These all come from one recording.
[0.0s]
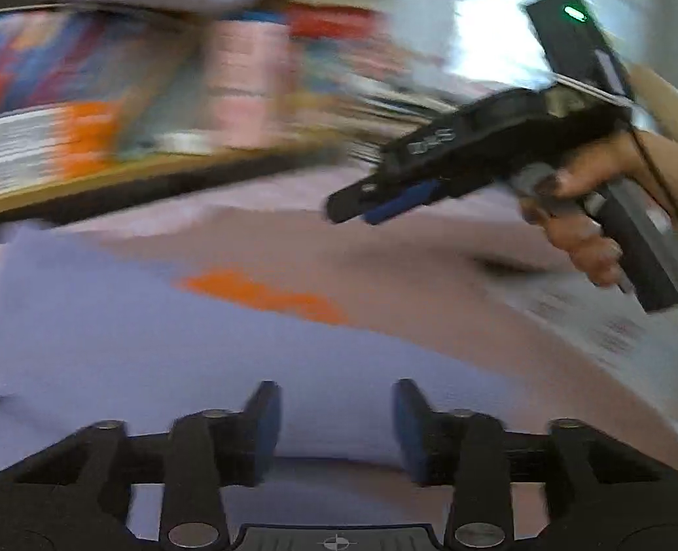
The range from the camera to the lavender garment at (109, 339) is 28 cm.
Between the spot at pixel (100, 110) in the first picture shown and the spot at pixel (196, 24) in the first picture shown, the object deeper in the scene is the spot at pixel (196, 24) in the first picture shown.
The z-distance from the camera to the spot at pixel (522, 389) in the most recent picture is 27 cm.
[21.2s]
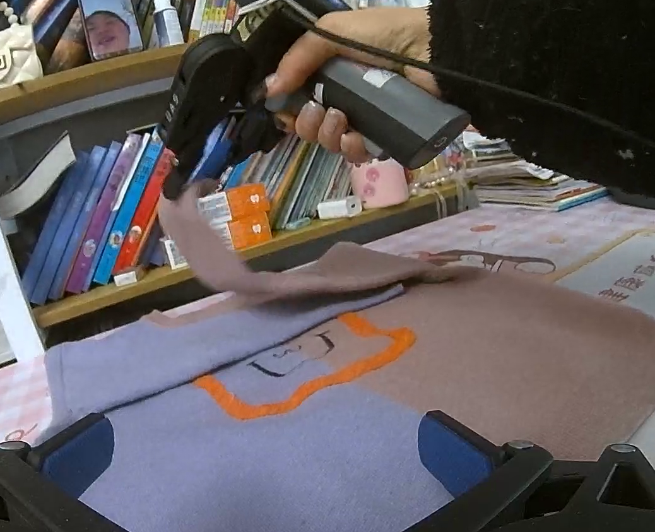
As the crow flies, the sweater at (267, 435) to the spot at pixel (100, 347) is 25 cm.
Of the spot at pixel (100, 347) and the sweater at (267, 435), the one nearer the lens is the sweater at (267, 435).
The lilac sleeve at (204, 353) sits 36 cm from the camera.
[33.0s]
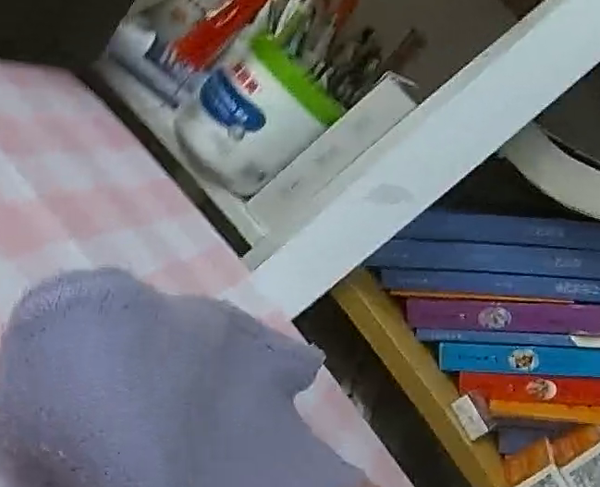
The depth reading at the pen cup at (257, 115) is 47 cm.
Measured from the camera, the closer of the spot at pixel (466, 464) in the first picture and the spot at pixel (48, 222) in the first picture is the spot at pixel (466, 464) in the first picture.
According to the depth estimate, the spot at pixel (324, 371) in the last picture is 41 cm from the camera.
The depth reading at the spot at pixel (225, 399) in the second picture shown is 28 cm.
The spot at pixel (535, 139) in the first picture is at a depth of 23 cm.
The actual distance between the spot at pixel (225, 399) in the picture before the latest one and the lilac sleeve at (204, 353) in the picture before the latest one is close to 8 cm.
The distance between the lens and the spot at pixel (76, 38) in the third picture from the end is 45 cm.
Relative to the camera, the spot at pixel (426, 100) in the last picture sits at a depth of 45 cm.
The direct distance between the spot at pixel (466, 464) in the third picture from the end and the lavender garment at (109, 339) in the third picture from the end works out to 26 cm.
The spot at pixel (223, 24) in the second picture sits 62 cm from the camera.
